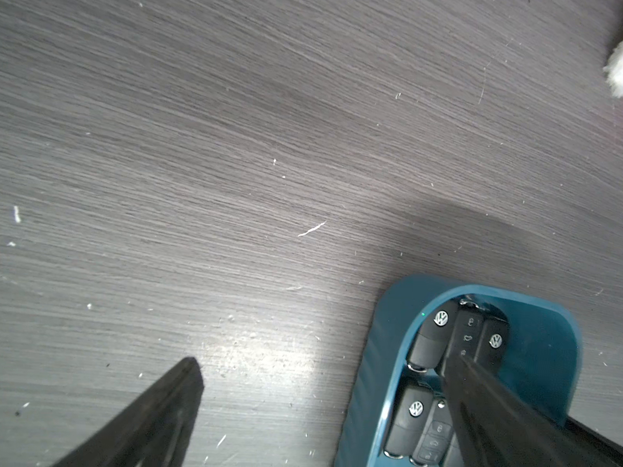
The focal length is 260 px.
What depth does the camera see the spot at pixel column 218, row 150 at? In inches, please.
In this image, the depth of the spot at pixel column 218, row 150 is roughly 7.3 in.
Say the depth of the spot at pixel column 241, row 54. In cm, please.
The camera sees the spot at pixel column 241, row 54 at a depth of 18.1 cm.
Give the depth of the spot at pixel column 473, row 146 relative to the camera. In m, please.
From the lens, the spot at pixel column 473, row 146 is about 0.231 m away.
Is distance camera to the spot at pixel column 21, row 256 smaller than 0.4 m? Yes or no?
Yes.
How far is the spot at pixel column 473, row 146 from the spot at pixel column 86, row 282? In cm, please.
A string stretched from the spot at pixel column 473, row 146 to the spot at pixel column 86, row 282 would measure 32.0 cm.
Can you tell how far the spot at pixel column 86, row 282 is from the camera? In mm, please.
Seen from the camera, the spot at pixel column 86, row 282 lies at a depth of 180 mm.
